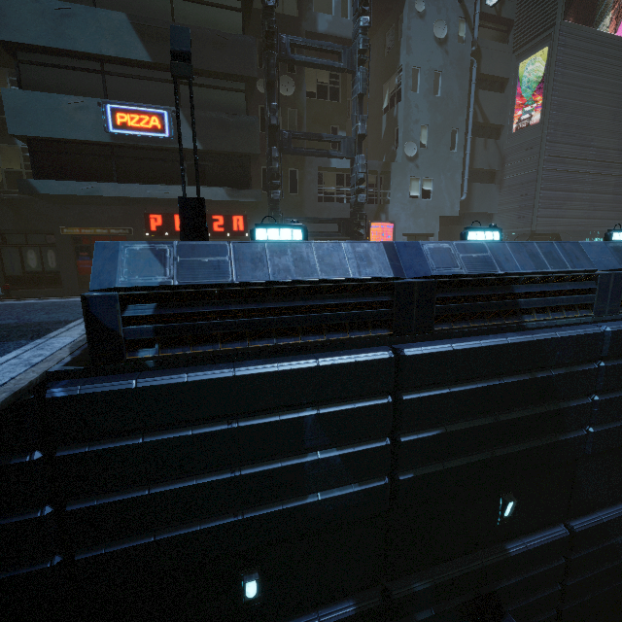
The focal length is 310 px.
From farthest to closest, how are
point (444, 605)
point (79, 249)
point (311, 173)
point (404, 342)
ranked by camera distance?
point (311, 173), point (79, 249), point (444, 605), point (404, 342)

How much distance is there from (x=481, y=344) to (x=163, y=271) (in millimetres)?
6537

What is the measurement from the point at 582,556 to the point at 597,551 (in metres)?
0.64

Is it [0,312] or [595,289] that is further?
[0,312]

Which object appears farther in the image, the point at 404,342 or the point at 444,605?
the point at 444,605

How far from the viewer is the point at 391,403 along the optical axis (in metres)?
6.31

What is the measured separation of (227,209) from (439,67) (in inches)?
602

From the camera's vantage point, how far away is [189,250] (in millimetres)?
5598

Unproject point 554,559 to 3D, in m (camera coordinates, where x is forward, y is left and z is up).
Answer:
(9.09, -7.12, -7.26)

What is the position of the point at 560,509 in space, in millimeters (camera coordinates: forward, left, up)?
(8953, -7176, -5722)

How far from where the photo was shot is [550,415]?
779cm

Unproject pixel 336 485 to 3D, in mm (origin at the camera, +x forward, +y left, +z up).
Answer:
(6461, -535, -3624)

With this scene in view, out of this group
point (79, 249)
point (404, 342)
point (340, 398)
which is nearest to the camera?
point (340, 398)

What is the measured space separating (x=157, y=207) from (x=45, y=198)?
4.32 metres

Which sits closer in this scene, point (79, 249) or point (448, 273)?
point (448, 273)

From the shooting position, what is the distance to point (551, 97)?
1942cm

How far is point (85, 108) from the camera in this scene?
460 inches

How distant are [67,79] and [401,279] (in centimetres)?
1453

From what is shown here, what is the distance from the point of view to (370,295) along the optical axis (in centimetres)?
629

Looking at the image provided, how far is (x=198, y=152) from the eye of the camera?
1325cm

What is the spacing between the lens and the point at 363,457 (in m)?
6.35

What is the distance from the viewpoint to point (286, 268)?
19.3 ft

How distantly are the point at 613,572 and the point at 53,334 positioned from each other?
17.7 m
